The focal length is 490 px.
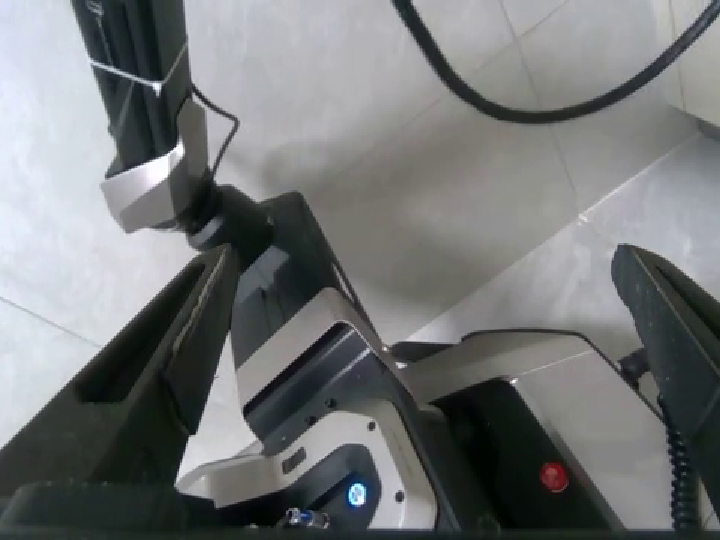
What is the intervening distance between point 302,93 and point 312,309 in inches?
13.15

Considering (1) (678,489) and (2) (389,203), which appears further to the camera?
(2) (389,203)

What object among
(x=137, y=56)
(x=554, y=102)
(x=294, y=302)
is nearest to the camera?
(x=137, y=56)

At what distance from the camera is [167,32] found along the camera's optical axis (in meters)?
0.423

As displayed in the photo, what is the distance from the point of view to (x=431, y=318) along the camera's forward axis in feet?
3.518

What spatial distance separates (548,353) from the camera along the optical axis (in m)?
0.629

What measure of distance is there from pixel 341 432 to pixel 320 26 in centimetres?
51.0

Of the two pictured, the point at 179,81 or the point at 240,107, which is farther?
the point at 240,107

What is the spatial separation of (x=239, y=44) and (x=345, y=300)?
36.8 centimetres

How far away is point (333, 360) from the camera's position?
50.8 cm

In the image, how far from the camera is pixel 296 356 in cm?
51.8

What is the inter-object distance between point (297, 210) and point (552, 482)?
1.542 ft

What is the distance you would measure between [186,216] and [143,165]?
87 millimetres

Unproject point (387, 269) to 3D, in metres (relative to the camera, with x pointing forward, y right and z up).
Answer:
(0.945, 0.055, 0.001)

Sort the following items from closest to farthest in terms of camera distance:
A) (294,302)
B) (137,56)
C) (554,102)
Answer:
(137,56) → (294,302) → (554,102)

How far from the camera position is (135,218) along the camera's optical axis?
1.812 ft

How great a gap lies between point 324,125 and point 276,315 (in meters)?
0.313

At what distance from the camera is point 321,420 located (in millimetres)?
489

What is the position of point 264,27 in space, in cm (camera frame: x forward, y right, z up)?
(63.5, -12.1, 31.2)

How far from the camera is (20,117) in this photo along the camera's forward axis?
2.038ft

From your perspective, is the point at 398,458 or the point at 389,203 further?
the point at 389,203

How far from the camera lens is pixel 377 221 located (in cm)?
86.4

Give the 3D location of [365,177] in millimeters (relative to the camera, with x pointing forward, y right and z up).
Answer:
(804, 10, 151)
